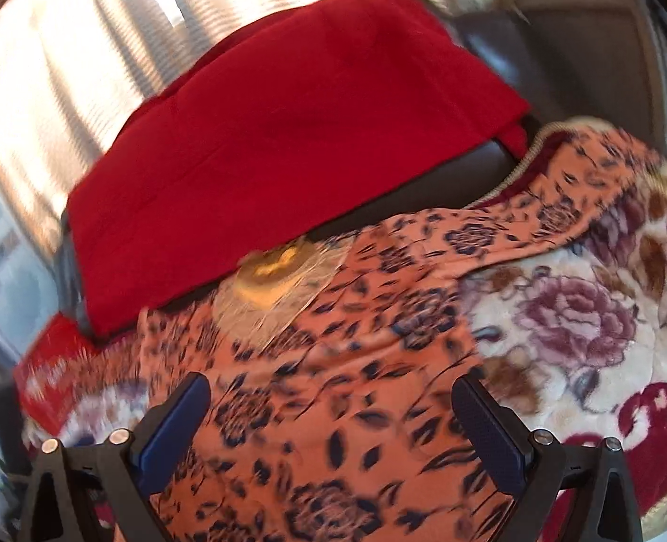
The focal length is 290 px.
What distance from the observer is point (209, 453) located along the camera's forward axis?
22.1 centimetres

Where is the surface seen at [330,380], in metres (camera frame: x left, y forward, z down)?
(0.002, 0.232, 0.092)

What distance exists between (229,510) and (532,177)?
510mm

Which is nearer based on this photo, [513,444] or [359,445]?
[513,444]

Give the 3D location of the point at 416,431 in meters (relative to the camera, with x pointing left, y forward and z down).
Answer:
(-0.059, 0.175, 0.110)

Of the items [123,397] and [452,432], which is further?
[123,397]

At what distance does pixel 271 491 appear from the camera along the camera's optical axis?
0.584 ft

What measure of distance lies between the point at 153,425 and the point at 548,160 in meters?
0.461

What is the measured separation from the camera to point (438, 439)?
16.4cm

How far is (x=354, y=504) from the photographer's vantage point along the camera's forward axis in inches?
5.95

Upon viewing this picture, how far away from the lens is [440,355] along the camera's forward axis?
0.210m

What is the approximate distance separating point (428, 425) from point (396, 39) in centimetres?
53.1

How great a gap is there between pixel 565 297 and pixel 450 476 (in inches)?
6.88

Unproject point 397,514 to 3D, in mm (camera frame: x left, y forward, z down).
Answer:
(-42, 135, 155)

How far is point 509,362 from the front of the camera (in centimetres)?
18.4

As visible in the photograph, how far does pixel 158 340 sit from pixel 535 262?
0.536 m

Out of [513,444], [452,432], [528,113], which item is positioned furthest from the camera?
[528,113]

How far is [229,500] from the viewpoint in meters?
0.180

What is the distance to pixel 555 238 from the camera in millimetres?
239

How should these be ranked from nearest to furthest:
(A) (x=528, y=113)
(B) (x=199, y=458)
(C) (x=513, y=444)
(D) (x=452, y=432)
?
(C) (x=513, y=444)
(D) (x=452, y=432)
(B) (x=199, y=458)
(A) (x=528, y=113)

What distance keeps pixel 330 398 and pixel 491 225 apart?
254mm

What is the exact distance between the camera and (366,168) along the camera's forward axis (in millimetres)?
430

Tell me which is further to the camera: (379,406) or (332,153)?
(332,153)
